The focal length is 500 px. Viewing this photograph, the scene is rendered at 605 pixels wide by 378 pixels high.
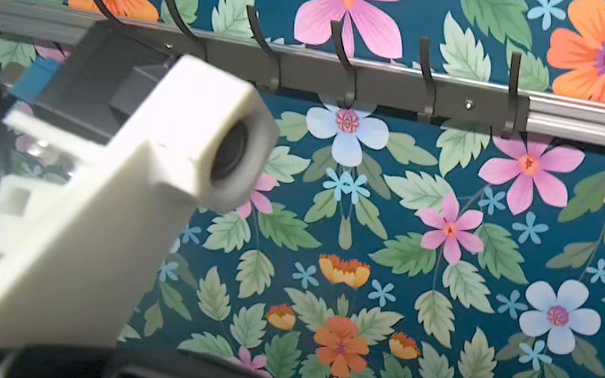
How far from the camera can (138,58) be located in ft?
0.52

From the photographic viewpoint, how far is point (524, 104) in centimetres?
39.9

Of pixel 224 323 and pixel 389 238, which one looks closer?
pixel 389 238

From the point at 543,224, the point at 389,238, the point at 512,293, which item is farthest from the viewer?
the point at 389,238

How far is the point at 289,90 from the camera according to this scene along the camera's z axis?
0.55 m

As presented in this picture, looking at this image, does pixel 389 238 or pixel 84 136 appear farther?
pixel 389 238

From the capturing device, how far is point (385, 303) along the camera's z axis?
0.59 meters

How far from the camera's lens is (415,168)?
51.6cm

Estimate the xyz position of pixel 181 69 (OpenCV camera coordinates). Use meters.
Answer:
(-0.028, -0.029, 0.154)

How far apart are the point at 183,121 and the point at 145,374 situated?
0.06 meters

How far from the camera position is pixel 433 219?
52.5 centimetres

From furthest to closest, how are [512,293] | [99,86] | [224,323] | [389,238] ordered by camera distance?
[224,323] > [389,238] > [512,293] > [99,86]

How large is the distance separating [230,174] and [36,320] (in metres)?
0.06

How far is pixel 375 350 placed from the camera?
2.026ft

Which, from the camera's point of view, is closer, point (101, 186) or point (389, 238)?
point (101, 186)

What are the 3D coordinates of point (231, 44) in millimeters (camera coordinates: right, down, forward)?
(-55, -125, 520)

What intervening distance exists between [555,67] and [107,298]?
1.281 feet

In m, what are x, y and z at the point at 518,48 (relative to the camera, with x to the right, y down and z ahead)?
(0.189, -0.120, 0.419)

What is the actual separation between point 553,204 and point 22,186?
42.6cm

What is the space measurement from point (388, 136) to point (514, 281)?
0.20 meters

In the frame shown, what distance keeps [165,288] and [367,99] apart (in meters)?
0.39

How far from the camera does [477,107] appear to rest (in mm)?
422

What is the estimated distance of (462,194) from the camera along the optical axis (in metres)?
0.50
